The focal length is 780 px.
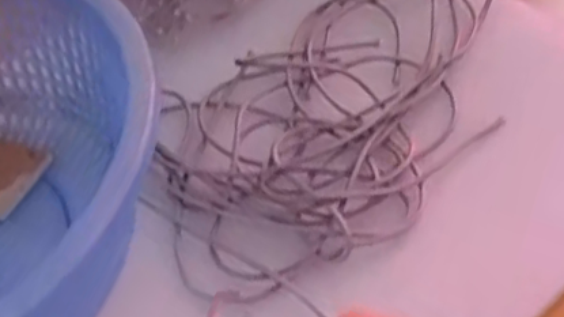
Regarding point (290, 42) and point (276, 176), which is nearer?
point (276, 176)

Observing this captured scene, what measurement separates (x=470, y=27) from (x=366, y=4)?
7.8 cm

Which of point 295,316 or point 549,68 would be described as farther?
point 549,68

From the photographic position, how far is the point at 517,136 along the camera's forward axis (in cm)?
48.2

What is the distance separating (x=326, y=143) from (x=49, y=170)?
0.576 ft

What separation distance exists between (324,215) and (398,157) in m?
0.064

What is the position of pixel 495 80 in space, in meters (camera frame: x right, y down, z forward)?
(0.135, -0.049, 0.493)

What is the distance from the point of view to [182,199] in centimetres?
46.4

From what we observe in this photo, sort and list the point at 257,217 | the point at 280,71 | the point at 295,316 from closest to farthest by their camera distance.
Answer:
1. the point at 295,316
2. the point at 257,217
3. the point at 280,71

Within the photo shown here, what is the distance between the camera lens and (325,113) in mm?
497

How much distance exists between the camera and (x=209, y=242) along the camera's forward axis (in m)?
0.447

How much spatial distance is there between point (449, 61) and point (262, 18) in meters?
0.140

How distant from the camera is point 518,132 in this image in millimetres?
483

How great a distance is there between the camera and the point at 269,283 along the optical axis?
0.422 m

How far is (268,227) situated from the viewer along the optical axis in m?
0.450

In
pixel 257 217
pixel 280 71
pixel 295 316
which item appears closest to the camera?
pixel 295 316

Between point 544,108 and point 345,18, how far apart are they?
151 millimetres

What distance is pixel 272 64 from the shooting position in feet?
1.704

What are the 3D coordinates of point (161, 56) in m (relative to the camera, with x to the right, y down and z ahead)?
(-0.082, -0.070, 0.536)

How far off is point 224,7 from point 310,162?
0.155 metres

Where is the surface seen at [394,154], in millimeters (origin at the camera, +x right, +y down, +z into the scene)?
(68, -2, 472)

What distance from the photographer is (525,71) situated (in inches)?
19.52

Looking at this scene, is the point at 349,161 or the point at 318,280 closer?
the point at 318,280
